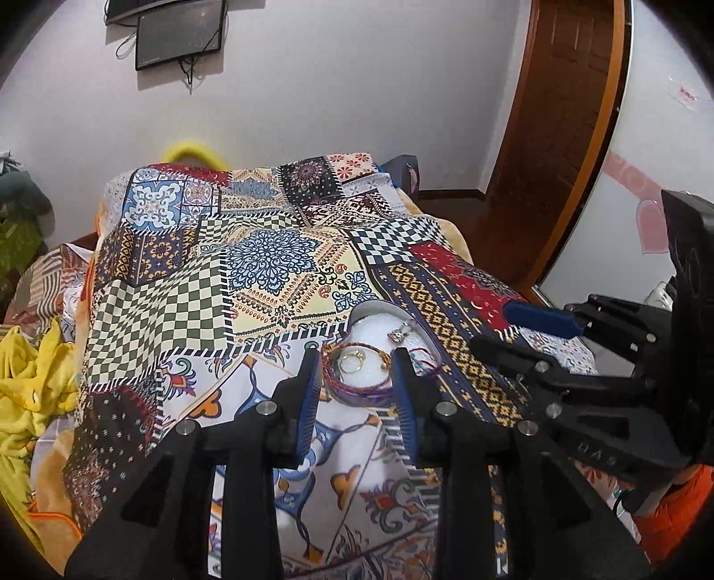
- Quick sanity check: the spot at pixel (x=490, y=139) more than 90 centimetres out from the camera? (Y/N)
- Y
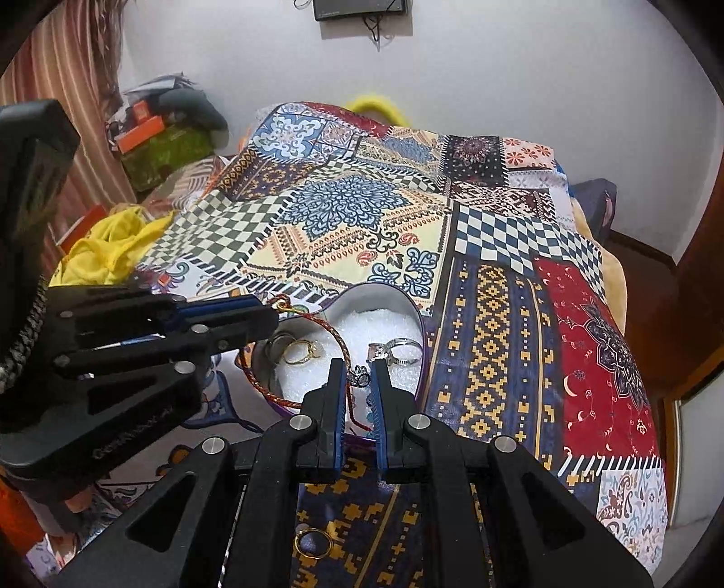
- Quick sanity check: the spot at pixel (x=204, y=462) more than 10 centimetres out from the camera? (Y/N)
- N
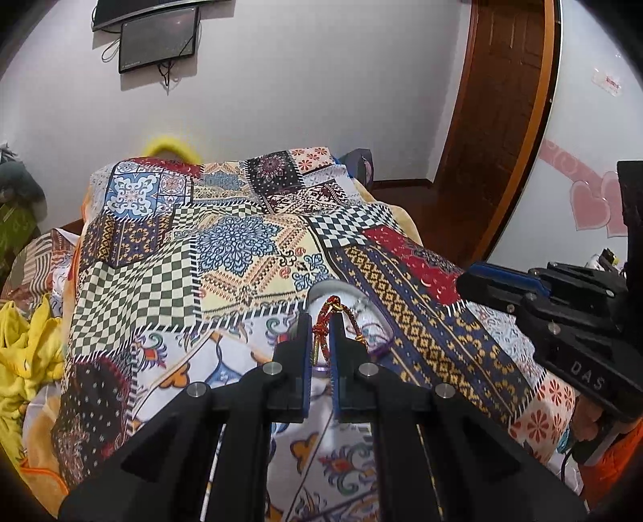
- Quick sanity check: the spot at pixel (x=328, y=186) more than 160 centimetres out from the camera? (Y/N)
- N
